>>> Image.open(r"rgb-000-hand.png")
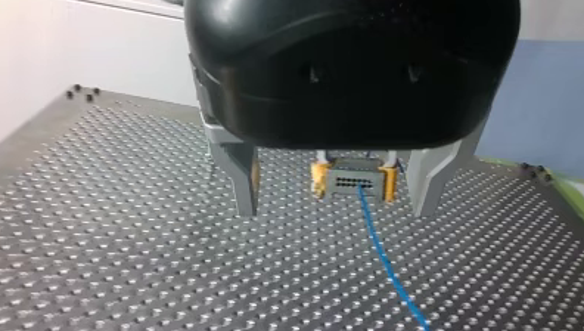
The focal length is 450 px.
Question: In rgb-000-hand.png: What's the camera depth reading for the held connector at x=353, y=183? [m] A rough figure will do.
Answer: It's 0.34 m away.

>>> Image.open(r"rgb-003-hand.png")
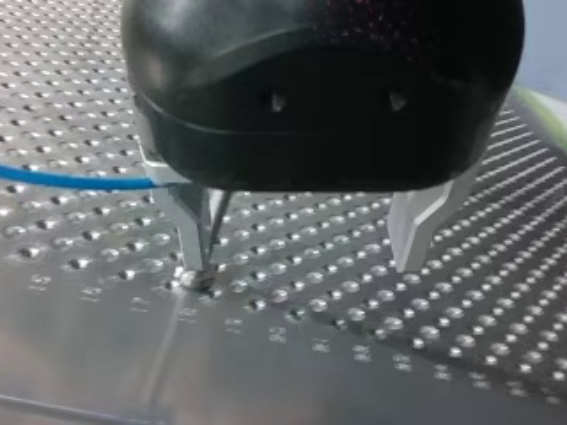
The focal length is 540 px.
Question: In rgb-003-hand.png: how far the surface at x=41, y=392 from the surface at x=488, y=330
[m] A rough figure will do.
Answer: That's roughly 0.22 m.

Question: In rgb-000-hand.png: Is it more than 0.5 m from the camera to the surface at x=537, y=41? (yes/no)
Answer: yes

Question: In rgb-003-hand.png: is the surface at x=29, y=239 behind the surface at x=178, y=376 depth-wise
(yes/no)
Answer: yes

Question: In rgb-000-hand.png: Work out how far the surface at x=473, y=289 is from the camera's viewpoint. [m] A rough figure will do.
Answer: It's roughly 0.49 m from the lens.

